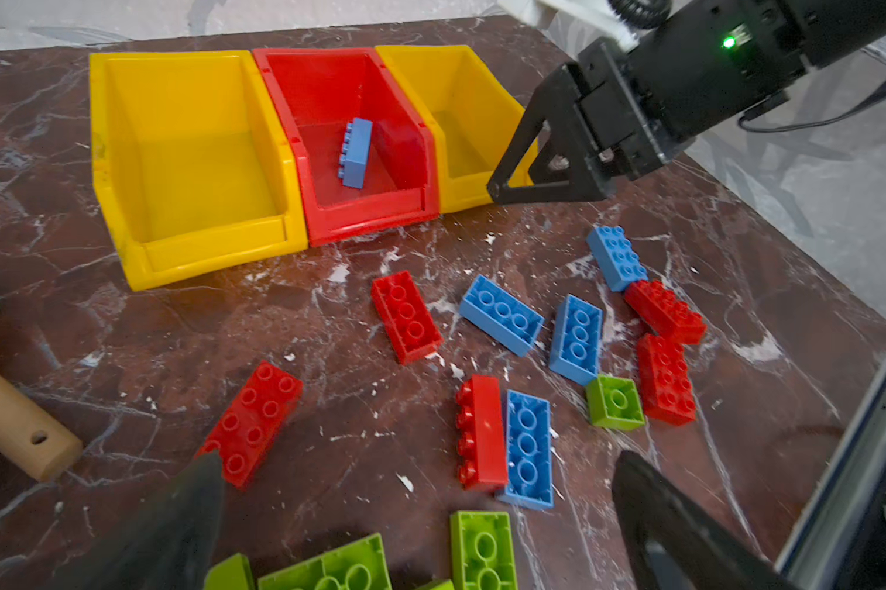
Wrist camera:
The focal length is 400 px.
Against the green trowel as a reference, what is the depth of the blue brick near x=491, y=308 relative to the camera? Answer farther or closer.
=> farther
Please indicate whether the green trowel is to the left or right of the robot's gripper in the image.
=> left
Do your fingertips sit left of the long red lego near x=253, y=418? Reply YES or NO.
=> NO
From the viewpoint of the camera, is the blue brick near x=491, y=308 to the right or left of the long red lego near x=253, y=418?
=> right
